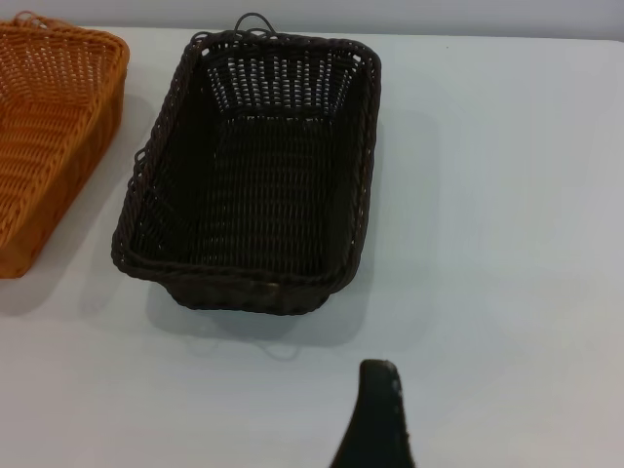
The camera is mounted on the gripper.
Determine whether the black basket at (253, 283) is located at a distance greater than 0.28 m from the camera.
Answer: Yes.
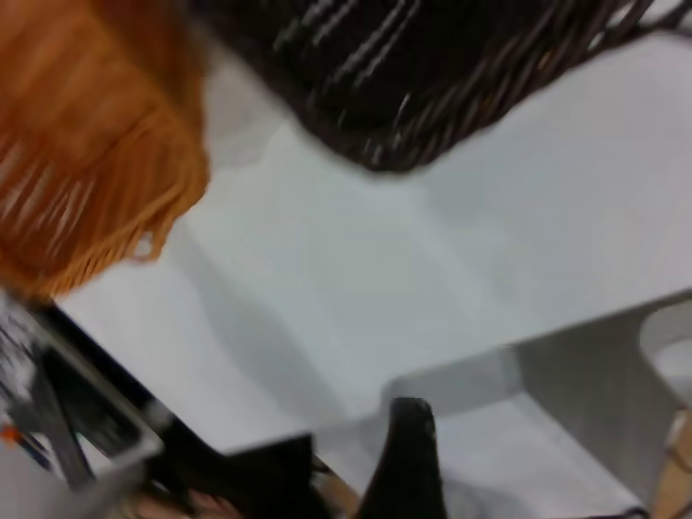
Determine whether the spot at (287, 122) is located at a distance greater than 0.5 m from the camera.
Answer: No.
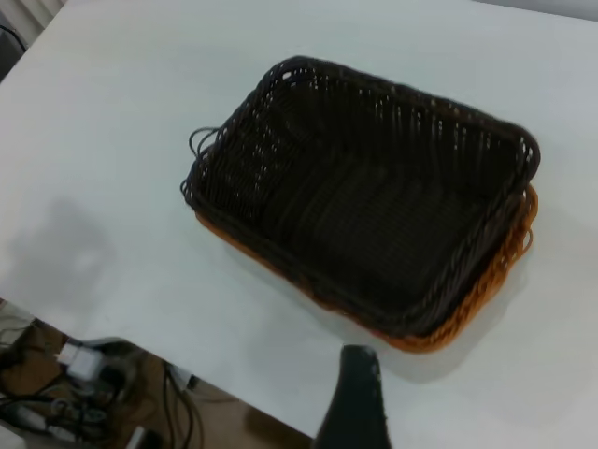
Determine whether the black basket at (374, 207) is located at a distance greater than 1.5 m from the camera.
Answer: No.
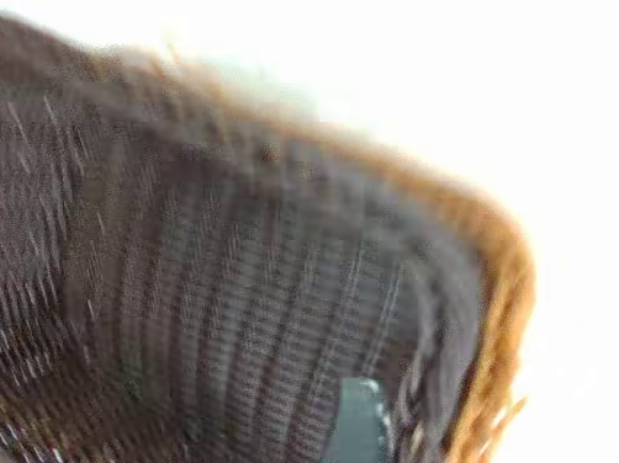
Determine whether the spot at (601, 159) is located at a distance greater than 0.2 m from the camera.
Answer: Yes.
